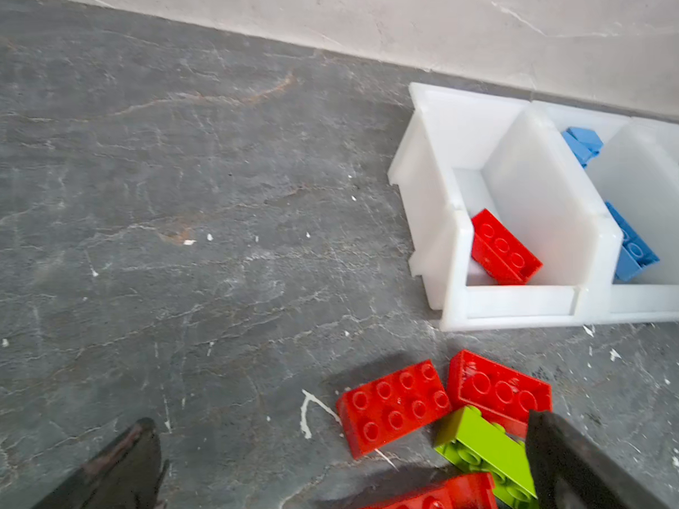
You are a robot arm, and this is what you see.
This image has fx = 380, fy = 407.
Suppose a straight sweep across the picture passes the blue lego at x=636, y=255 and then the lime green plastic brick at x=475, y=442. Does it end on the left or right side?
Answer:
left
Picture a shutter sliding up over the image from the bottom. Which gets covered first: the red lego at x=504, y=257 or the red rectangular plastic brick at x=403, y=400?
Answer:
the red rectangular plastic brick
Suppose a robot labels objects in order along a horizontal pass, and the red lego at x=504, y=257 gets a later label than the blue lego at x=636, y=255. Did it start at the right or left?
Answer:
right
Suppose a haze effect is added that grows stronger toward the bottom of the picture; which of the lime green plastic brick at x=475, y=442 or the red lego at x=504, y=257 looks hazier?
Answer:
the lime green plastic brick
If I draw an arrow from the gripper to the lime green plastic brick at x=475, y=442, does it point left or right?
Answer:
right
